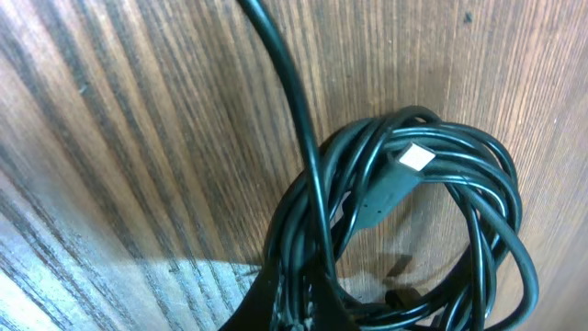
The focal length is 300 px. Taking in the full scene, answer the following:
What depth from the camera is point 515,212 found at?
0.110 meters

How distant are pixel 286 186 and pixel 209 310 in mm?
49

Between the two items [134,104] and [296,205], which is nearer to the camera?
[134,104]

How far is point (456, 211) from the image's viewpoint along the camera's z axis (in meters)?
0.144

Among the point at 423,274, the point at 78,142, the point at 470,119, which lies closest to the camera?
the point at 78,142

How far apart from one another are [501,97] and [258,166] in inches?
4.14

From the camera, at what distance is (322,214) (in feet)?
0.271

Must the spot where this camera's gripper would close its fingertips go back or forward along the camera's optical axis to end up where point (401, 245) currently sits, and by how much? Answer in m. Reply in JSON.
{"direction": "forward", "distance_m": 0.039}

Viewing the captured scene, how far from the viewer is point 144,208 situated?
73 mm

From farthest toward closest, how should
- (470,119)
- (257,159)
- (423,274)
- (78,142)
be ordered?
1. (423,274)
2. (470,119)
3. (257,159)
4. (78,142)

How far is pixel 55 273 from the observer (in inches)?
2.74

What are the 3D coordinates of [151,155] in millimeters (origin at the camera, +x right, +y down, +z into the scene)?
(-33, -2, 68)

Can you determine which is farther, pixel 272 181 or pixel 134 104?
pixel 272 181

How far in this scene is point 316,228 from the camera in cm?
8.4

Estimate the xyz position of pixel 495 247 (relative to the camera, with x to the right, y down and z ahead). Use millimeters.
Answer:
(79, 32, 115)

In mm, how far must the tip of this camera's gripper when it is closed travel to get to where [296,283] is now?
5

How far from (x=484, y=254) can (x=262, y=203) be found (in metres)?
0.089

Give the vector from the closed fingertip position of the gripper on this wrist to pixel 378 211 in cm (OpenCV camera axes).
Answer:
(2.8, -1.9, 0.0)

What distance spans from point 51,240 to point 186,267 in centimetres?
3.3

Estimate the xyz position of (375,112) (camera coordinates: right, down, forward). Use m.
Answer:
(0.025, -0.017, 0.093)

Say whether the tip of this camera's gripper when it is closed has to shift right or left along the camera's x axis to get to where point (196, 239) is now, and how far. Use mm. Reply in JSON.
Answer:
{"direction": "left", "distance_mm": 27}

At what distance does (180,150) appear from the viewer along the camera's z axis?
2.77 inches

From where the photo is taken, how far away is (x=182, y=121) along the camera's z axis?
68 millimetres

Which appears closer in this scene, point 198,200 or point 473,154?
point 198,200

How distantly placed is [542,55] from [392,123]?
0.085 meters

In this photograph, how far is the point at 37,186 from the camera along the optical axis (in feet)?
0.198

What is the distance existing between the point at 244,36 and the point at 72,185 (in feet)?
0.162
